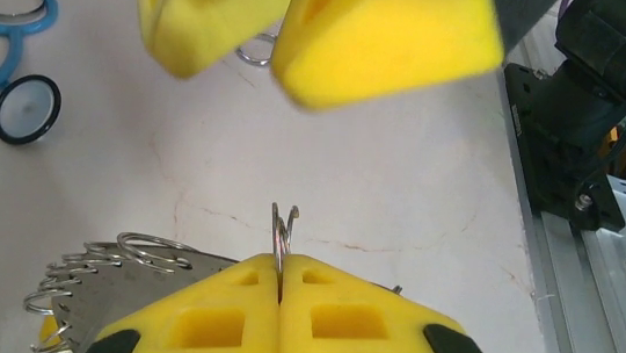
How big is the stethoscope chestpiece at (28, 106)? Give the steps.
Real size ≈ 4.6 cm
Edges: (5, 142), (47, 78)
Size in pixels = √((47 − 5)² + (142 − 78)²) = 77 px
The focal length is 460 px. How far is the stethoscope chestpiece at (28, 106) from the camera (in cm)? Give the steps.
Depth = focal length × real size / size in pixels = 460 × 4.6 / 77 = 27.5 cm
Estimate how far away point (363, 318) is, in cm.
7.2
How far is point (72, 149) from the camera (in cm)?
28.4
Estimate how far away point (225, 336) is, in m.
0.073
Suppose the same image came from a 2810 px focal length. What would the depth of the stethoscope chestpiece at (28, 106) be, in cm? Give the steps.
Depth = focal length × real size / size in pixels = 2810 × 4.6 / 77 = 167.9 cm
